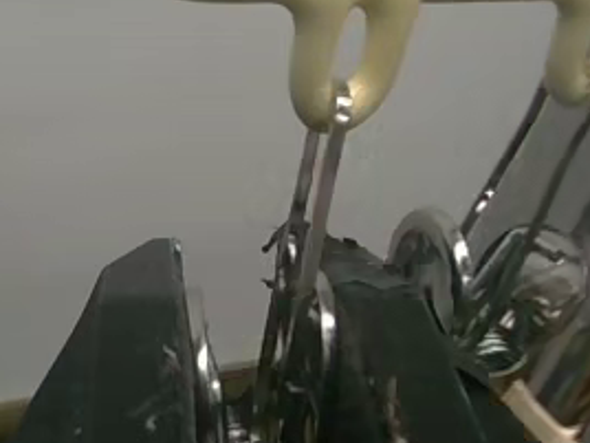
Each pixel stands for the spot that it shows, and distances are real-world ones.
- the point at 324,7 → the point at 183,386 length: 3.8 centimeters.
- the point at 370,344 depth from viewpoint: 7.6 centimeters.
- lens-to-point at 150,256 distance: 8.3 centimeters.
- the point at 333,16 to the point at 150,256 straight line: 2.9 centimeters.
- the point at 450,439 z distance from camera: 6.8 centimeters.
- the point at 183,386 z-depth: 6.9 centimeters.
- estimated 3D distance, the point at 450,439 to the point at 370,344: 1.1 centimeters.
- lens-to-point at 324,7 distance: 8.4 centimeters.
